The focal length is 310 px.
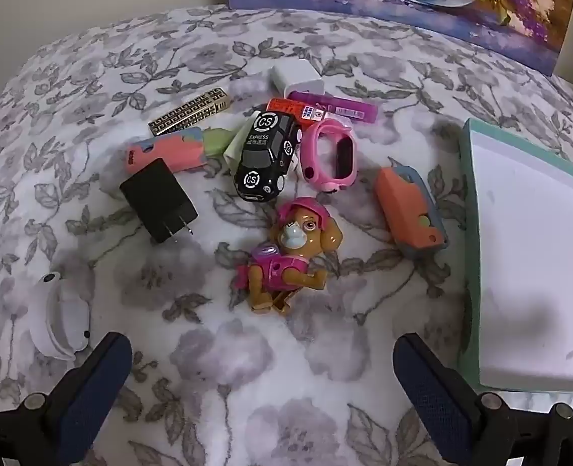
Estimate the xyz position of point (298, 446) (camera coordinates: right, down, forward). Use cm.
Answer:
(1.0, 13.1, 15.9)

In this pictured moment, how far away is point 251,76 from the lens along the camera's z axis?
295 millimetres

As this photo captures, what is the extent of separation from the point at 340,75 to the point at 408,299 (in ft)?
0.811

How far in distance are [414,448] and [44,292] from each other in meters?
0.270

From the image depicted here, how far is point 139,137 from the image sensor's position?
0.273m

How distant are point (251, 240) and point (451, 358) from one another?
0.551 feet

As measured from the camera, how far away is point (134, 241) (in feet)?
0.735

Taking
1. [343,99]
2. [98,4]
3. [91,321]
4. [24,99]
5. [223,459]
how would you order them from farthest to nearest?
[98,4] → [24,99] → [343,99] → [91,321] → [223,459]

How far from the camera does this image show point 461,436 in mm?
56

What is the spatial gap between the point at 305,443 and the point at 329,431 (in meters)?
0.016

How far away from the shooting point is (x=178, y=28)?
39.1cm

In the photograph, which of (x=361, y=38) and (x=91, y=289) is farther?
(x=361, y=38)

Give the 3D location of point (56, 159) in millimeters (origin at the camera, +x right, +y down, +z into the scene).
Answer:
(-253, -85, 268)

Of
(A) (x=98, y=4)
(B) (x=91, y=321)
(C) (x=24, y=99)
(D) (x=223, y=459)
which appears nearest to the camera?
(D) (x=223, y=459)

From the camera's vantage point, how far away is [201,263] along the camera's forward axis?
215mm

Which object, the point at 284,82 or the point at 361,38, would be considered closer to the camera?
the point at 284,82

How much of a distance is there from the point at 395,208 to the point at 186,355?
0.176 metres

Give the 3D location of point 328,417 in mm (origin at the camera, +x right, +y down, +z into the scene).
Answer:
(28, 114, 167)

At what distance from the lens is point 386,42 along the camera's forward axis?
0.351 meters

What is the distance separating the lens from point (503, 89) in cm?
31.9

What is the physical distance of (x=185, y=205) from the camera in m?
0.213

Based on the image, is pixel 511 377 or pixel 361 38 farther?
pixel 361 38

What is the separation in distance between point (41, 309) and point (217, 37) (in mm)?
394
